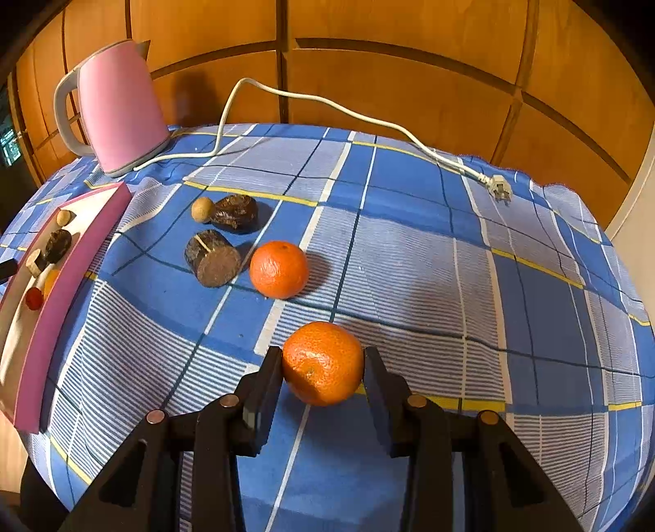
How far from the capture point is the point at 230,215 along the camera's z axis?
198 mm

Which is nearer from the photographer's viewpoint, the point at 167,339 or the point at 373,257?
the point at 167,339

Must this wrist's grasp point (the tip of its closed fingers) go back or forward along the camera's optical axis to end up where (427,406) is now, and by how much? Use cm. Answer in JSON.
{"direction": "back", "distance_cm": 6.0}

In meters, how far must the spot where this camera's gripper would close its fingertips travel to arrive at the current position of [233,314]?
0.074

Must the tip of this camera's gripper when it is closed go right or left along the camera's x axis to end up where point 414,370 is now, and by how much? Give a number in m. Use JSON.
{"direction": "right", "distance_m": 0.057}

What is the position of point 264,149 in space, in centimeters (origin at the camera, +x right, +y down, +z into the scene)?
(-8.0, -18.9, 30.8)

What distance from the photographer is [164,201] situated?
23.5cm

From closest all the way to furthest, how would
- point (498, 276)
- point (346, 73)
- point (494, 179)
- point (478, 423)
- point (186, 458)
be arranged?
point (478, 423)
point (186, 458)
point (498, 276)
point (494, 179)
point (346, 73)

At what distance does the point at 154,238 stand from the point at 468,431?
26.7 centimetres

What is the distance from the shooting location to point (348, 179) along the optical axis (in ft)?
0.865

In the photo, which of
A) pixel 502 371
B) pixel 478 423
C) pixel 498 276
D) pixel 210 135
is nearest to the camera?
pixel 478 423

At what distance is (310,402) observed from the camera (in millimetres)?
112

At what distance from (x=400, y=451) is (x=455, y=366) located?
0.350 feet

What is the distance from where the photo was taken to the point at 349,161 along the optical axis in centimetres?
28.9

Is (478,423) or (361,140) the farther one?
(361,140)

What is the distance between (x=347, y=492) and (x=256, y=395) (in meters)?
0.085

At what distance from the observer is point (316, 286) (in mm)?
182

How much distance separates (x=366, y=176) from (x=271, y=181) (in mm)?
109

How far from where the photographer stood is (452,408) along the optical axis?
0.128 metres

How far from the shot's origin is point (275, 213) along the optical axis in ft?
0.746

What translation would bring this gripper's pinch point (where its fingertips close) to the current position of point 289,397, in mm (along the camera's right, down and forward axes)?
(-20, 27, 4)

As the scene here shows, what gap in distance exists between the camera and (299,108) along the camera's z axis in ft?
1.193

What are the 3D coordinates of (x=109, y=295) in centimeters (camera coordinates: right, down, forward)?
(-16.1, 0.7, 14.0)

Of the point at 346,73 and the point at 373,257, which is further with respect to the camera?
the point at 346,73

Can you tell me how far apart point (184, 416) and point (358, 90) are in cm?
44.8

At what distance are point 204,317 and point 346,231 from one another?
13.6cm

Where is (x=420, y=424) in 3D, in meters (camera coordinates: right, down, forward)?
(0.029, 0.041, 0.063)
